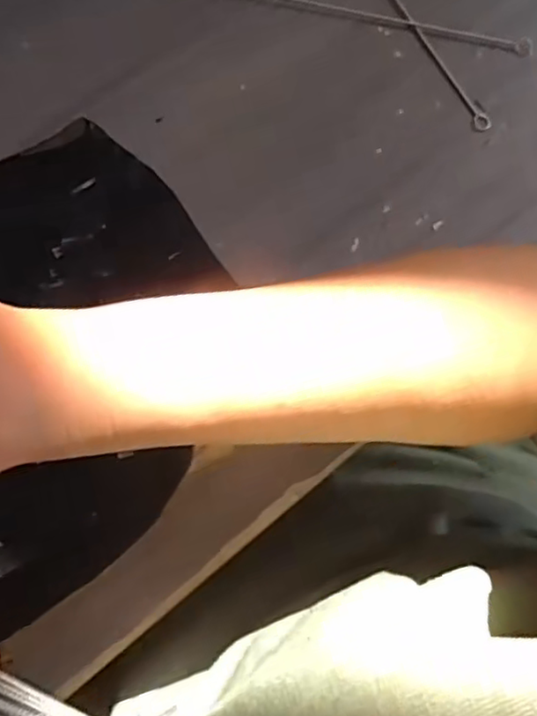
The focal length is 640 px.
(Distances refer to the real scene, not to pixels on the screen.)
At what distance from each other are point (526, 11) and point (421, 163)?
0.13 m

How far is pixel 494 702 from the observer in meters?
0.16

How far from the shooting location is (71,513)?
1.136ft

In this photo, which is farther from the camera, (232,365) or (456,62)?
(456,62)

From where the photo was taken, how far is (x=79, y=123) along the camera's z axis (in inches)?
15.10

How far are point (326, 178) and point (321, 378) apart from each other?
0.609 ft

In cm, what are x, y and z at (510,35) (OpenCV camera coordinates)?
(15.5, -20.7, 39.0)

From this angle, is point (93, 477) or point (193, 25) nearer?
point (93, 477)

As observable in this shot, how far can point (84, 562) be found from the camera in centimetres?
34.6

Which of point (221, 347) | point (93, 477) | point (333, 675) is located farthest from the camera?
point (93, 477)

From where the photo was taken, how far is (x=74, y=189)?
0.38 metres

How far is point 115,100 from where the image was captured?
0.38 meters

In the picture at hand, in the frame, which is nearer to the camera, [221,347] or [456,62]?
[221,347]

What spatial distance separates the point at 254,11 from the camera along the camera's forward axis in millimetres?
391

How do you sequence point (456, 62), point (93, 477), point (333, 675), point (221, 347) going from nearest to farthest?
point (333, 675), point (221, 347), point (93, 477), point (456, 62)

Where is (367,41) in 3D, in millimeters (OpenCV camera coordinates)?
(62, -197, 385)

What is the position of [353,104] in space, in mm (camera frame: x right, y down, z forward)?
(52, -154, 379)

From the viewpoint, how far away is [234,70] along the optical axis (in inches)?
15.11

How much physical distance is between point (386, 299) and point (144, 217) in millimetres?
192

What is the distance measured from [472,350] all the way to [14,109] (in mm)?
314

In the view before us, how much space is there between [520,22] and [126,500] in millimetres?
376

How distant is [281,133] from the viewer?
0.38 metres

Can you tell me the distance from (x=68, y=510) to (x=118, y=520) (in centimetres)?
2.6
